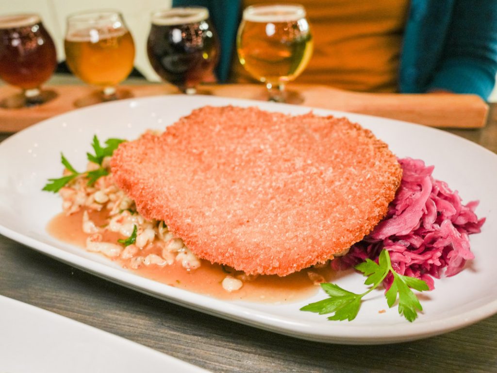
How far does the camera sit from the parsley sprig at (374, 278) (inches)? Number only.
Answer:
15.7
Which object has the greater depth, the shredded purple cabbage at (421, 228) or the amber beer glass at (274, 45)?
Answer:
amber beer glass
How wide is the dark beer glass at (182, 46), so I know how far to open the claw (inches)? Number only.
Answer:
2.7
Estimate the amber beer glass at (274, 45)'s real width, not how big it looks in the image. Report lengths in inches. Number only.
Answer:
2.8
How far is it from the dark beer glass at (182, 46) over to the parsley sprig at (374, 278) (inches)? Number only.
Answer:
12.5
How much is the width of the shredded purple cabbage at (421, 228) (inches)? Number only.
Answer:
3.2
